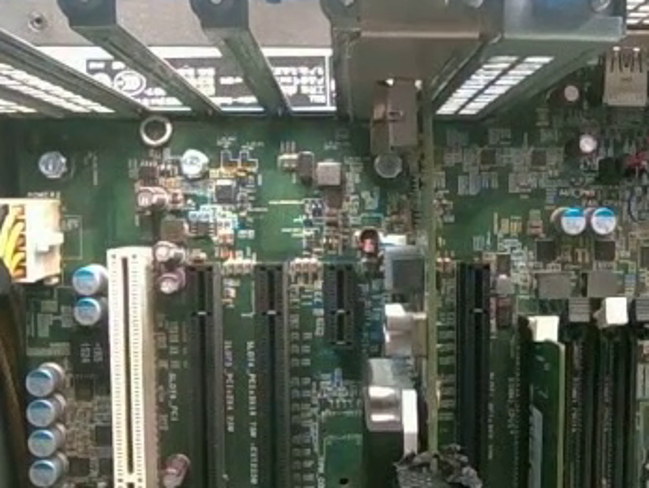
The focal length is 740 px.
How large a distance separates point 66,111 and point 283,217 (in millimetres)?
67

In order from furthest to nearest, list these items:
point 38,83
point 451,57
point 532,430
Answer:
point 532,430
point 38,83
point 451,57

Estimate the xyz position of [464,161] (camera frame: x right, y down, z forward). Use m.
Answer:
(0.044, -0.025, 0.225)

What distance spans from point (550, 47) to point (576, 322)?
10.9 centimetres

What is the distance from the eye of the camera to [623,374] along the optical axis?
223 mm

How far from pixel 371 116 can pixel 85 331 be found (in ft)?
0.353

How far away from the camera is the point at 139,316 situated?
220 mm

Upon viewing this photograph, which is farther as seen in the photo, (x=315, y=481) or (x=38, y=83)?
(x=315, y=481)

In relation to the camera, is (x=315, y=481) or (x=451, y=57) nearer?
(x=451, y=57)

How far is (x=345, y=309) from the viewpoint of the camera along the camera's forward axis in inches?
8.87

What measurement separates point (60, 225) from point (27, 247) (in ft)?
0.074

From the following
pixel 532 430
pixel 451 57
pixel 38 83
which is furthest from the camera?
pixel 532 430

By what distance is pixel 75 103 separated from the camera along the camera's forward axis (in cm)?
19.9

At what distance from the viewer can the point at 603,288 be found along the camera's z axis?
8.76 inches

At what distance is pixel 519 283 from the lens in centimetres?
22.6

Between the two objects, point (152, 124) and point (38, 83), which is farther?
point (152, 124)

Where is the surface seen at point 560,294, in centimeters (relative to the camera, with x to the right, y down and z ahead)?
(7.3, 1.6, 22.2)

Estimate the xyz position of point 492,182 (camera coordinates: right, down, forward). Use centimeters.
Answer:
(5.2, -1.9, 22.5)

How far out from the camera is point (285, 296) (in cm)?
22.8

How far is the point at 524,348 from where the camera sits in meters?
0.221

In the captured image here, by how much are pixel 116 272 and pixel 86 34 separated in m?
0.105

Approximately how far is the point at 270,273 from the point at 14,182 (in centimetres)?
8.1

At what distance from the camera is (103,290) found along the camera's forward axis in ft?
0.741
